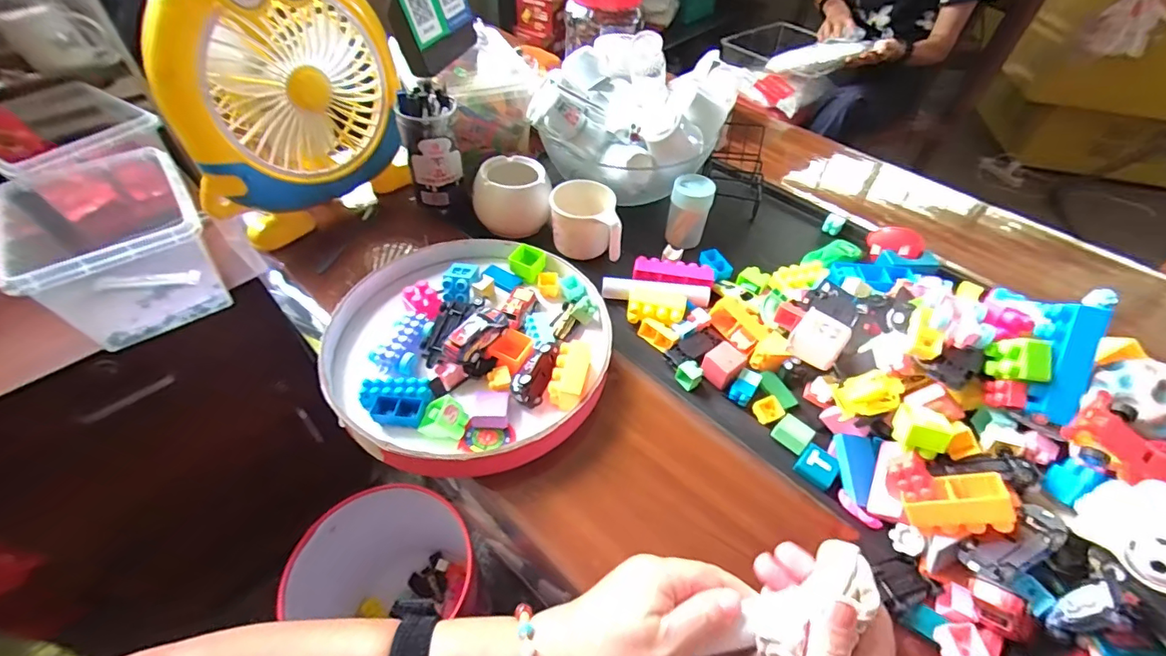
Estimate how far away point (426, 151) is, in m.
0.54
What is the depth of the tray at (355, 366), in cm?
45.6
